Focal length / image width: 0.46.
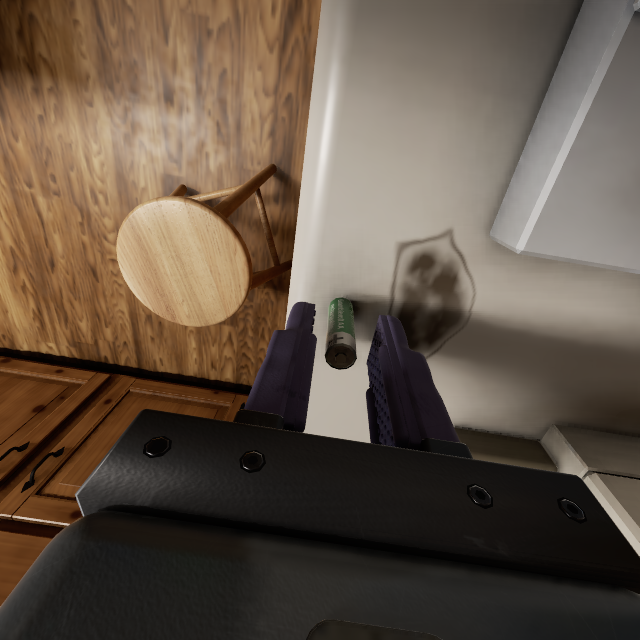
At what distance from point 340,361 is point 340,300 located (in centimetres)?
4.6

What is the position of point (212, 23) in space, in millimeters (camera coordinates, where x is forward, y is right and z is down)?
(823, -285, -785)

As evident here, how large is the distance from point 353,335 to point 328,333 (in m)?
0.01

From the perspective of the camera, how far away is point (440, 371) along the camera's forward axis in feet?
0.64

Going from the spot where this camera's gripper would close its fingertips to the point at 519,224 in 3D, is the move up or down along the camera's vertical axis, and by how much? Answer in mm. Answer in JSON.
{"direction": "up", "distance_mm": 46}

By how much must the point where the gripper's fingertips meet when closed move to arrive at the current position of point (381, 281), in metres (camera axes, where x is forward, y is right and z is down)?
(0.016, 0.022, -0.028)

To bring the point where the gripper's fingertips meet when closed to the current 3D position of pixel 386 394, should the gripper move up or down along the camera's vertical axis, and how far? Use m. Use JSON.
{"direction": "down", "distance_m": 0.017}

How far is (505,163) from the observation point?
0.457 feet

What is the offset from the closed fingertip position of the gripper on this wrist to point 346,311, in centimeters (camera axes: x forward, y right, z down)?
(0.6, 0.3, -1.1)

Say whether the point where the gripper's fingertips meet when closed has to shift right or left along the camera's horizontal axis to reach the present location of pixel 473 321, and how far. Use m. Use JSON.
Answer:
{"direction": "right", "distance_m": 0.076}

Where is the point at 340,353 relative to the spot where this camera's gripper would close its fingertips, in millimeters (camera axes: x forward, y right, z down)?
(-21, -2, 8)

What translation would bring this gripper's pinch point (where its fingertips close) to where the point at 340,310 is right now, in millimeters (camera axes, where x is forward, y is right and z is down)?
(6, 0, -12)

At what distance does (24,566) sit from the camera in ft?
2.26

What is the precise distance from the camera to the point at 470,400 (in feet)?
0.67

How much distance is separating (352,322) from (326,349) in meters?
0.03

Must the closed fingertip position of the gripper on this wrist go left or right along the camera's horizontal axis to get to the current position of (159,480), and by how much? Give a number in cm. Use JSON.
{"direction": "left", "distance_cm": 3.8}

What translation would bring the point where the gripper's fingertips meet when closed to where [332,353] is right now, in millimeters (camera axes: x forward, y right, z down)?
(-19, -6, 8)

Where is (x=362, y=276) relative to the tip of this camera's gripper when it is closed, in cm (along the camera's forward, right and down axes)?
(1.5, 1.2, -3.0)

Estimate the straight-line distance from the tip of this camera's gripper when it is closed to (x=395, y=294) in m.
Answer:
0.04

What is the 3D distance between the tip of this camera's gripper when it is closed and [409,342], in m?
0.05
